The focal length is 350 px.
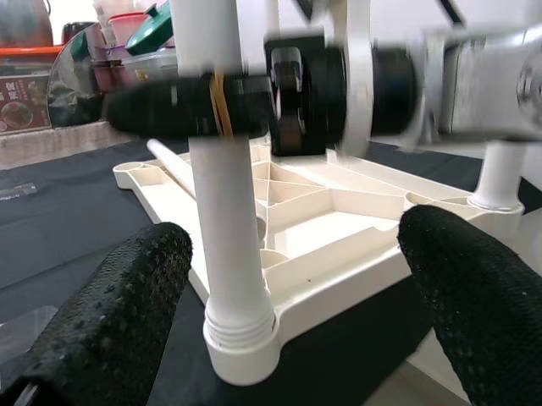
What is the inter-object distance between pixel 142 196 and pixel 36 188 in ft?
0.88

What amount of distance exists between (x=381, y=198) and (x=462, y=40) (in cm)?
28.8

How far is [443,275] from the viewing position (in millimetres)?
78

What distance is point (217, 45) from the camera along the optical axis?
175 millimetres

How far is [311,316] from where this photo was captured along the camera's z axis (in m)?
0.28

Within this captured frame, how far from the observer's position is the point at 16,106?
1.08m

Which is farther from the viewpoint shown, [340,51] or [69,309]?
[340,51]

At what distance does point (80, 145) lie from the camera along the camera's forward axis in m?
1.18

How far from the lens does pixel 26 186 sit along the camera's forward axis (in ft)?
2.11

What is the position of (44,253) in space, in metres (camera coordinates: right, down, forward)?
(-0.284, 0.065, 0.418)

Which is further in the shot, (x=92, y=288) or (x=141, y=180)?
(x=141, y=180)

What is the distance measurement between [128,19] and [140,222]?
36.62 inches

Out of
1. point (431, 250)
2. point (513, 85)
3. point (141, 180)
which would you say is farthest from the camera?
point (141, 180)

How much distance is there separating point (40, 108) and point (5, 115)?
3.81 inches

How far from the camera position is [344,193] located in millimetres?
429

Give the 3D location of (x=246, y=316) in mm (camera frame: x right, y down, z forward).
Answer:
(-19, 81, 238)

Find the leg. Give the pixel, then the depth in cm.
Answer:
[224, 219], 21.3 cm

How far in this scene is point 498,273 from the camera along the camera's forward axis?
0.07 metres
